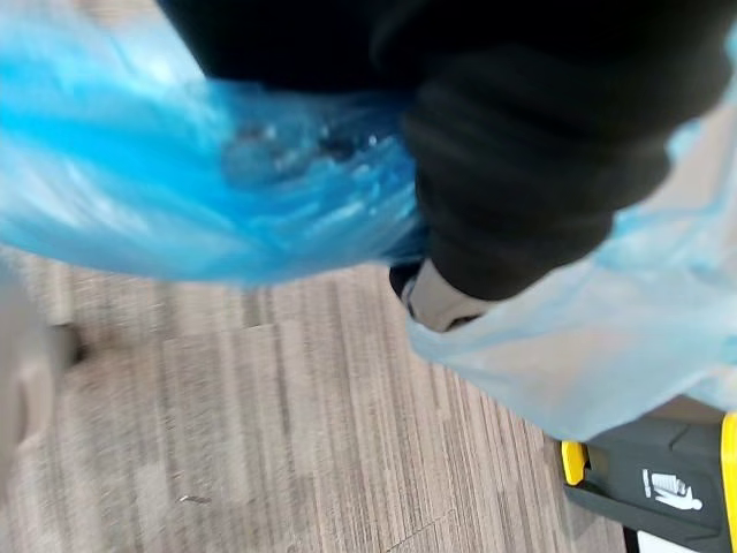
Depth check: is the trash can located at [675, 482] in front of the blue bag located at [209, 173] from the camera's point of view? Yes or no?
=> no
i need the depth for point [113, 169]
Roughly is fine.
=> Somewhere near 6 centimeters.
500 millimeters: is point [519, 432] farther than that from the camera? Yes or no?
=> yes
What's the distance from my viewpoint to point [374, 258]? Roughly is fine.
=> Its depth is about 9 centimeters.
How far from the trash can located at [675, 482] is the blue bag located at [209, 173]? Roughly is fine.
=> About 103 centimeters.
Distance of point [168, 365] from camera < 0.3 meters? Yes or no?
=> no
